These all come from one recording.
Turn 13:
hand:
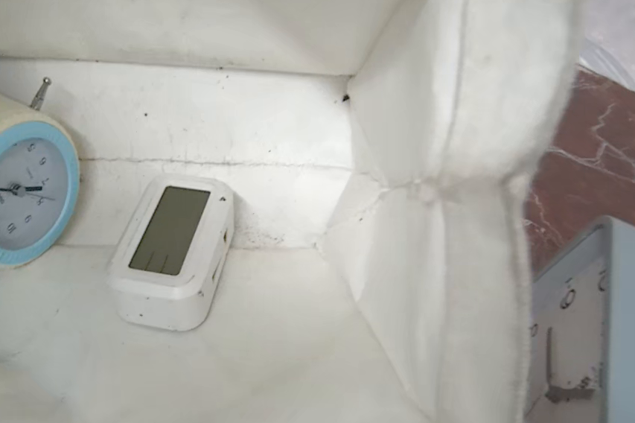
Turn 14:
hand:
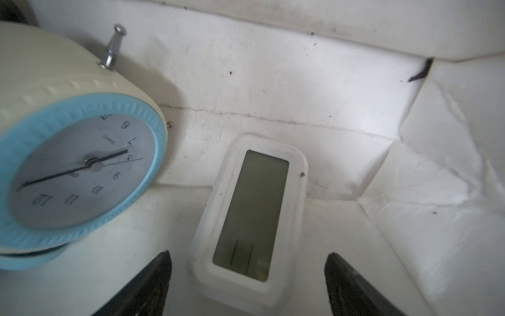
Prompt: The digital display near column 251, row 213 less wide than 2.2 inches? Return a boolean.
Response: true

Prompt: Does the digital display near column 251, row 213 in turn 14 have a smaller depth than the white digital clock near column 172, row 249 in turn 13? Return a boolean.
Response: true

